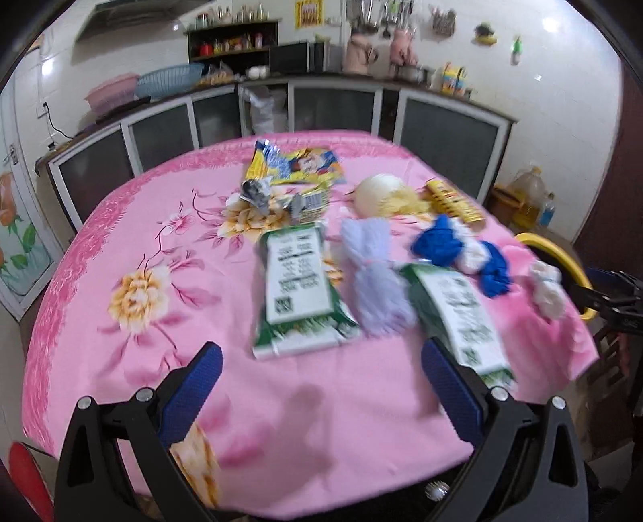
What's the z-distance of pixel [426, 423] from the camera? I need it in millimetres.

Approximately 151 mm

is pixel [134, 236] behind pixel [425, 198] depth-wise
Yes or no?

No

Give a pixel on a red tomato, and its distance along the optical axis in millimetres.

No red tomato in view

